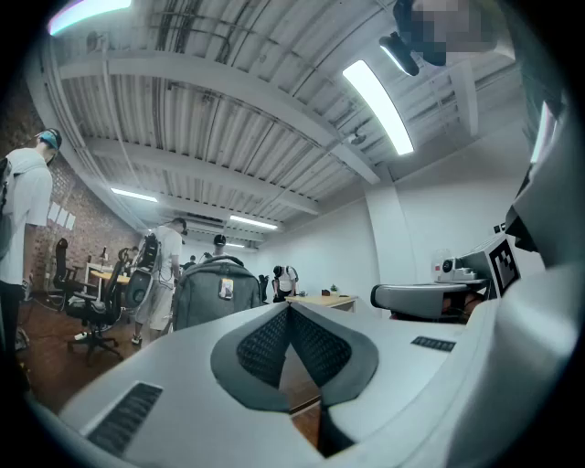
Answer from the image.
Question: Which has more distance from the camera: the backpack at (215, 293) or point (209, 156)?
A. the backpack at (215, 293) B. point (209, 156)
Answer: B

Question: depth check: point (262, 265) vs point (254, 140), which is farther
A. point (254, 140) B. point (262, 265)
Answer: B

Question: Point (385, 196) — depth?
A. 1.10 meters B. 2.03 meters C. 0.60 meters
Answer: B

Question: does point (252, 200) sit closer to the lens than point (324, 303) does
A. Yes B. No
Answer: B

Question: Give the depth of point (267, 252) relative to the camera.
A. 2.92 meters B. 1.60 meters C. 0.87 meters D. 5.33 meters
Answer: D

